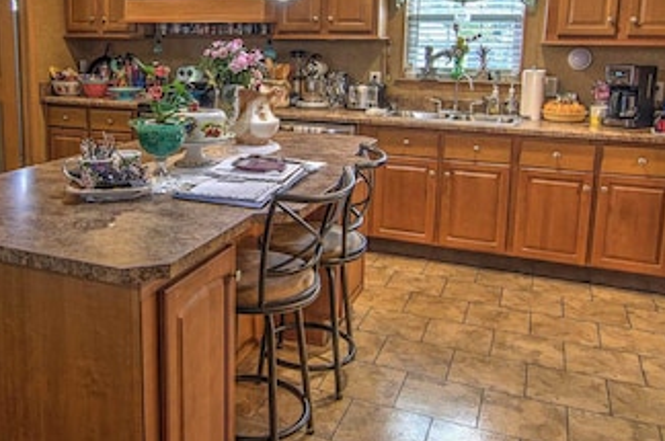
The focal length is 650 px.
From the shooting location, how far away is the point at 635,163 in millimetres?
3888

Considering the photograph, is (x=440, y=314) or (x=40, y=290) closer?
(x=40, y=290)

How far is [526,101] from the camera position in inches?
174

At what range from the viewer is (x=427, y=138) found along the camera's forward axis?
4.17 metres

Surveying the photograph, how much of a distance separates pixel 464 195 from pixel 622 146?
0.91 metres

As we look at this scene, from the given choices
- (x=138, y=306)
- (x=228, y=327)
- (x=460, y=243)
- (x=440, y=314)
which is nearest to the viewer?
(x=138, y=306)

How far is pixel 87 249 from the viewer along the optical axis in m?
1.49

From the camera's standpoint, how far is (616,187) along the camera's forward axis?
13.0ft

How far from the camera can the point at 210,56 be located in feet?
8.29

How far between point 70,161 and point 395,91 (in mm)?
2966

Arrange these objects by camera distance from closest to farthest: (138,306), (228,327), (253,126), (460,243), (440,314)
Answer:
(138,306)
(228,327)
(253,126)
(440,314)
(460,243)

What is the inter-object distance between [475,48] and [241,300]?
325 cm

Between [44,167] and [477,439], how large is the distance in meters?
1.91

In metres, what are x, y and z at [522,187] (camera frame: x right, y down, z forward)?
(1.12, -0.21, 4.11)

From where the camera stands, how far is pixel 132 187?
1.95 meters

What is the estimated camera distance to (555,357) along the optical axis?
3.24 meters

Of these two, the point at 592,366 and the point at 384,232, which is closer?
the point at 592,366

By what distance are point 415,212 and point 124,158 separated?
8.46ft

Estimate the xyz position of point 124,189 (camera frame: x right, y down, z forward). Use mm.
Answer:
(-643, -94, 1930)

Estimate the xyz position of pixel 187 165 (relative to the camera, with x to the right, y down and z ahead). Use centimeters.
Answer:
(-56, -21, 245)

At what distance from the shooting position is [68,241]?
5.04 feet

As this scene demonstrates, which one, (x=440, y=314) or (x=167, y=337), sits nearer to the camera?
(x=167, y=337)

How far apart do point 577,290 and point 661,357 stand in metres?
0.84
